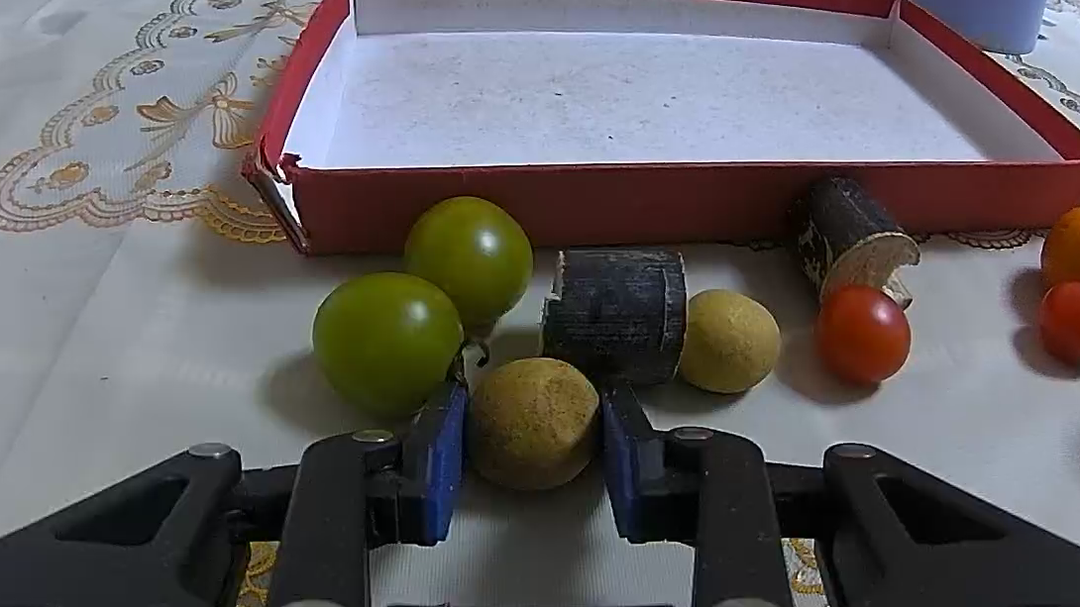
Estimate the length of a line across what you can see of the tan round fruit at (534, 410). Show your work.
Real size ~ 2.7 cm
Endpoints: (531, 493), (536, 357)
Size in pixels = sqrt((536 - 531)**2 + (493 - 357)**2) = 136 px
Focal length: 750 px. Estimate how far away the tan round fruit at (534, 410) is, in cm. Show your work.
Depth = focal length * real size / size in pixels = 750 * 2.7 / 136 = 14.9 cm
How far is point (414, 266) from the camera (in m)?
0.188
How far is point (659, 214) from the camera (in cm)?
22.1
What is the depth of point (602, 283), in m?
0.170
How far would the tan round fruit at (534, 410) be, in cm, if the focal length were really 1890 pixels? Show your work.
Depth = focal length * real size / size in pixels = 1890 * 2.7 / 136 = 37.5 cm
